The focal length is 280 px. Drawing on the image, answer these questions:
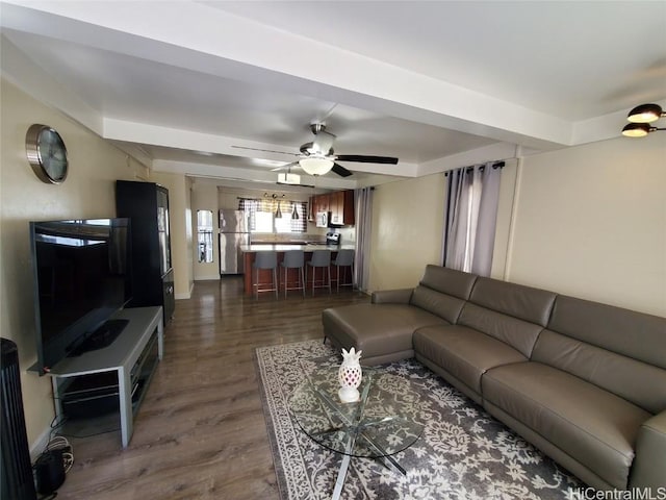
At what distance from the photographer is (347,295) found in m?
5.68

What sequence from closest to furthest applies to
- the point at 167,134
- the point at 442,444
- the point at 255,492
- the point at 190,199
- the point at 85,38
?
the point at 85,38
the point at 255,492
the point at 442,444
the point at 167,134
the point at 190,199

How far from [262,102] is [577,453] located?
308 centimetres

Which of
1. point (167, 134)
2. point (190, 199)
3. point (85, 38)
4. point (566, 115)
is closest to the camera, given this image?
point (85, 38)

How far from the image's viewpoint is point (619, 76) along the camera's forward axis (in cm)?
174

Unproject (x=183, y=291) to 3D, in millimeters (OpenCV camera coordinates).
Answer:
(-2754, 758, 5137)

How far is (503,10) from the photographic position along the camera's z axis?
1.22 metres

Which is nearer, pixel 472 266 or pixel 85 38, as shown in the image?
pixel 85 38

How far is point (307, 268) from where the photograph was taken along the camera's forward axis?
19.3 feet

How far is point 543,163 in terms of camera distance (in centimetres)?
279

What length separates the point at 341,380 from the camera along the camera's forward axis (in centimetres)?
176

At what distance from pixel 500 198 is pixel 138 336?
3.82 m

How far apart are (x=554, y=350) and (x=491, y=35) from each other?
2.23 m

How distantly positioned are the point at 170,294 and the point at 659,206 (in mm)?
4971

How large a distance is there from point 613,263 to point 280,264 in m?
4.71

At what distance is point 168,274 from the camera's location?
12.1 feet

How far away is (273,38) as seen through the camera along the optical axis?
1.40 m

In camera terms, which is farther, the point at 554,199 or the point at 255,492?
the point at 554,199

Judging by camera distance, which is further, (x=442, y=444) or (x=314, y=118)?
(x=314, y=118)

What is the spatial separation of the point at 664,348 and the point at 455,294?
1623 mm

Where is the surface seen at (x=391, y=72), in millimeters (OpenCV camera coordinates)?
(360, -1086, 1704)

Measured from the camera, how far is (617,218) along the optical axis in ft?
7.41

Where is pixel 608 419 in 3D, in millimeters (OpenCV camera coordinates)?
(1527, 938, 1545)
